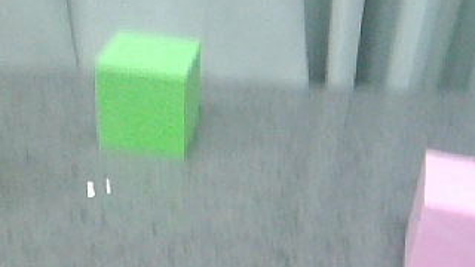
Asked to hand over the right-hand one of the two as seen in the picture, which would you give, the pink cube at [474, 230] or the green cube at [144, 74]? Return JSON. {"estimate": "the pink cube"}
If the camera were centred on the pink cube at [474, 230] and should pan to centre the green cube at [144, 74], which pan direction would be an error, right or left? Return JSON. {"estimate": "right"}
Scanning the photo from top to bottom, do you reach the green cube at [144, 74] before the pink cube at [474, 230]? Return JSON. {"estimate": "yes"}
